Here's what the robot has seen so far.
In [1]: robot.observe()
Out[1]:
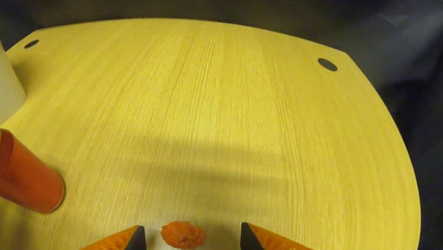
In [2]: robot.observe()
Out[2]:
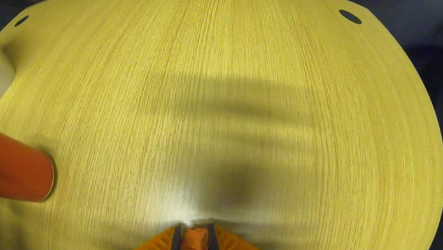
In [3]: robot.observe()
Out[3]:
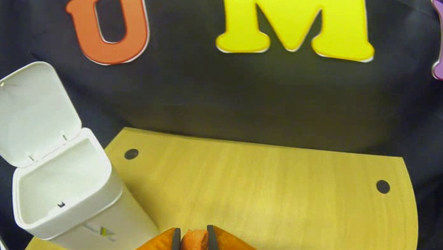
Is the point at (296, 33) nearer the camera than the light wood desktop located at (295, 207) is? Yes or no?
yes
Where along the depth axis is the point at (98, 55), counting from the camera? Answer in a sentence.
The point at (98, 55) sits 0.536 m from the camera.
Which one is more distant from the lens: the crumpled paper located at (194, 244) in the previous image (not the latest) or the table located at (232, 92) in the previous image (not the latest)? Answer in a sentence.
As for the crumpled paper located at (194, 244) in the previous image (not the latest) and the table located at (232, 92) in the previous image (not the latest), the farther away is the table.
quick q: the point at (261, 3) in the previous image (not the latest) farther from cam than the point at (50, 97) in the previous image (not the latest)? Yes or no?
yes
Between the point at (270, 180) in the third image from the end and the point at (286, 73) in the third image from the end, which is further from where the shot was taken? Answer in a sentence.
For the point at (286, 73) in the third image from the end versus the point at (270, 180) in the third image from the end, the deeper object is the point at (286, 73) in the third image from the end.
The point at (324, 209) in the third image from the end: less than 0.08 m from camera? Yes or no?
no
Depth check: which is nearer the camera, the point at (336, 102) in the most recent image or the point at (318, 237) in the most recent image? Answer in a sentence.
Between the point at (336, 102) in the most recent image and the point at (318, 237) in the most recent image, the one that comes first in depth is the point at (318, 237) in the most recent image.
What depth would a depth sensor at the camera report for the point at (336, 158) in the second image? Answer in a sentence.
From where the picture was taken, the point at (336, 158) in the second image is about 0.183 m away.
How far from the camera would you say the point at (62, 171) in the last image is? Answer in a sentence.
Seen from the camera, the point at (62, 171) in the last image lies at a depth of 0.345 m.
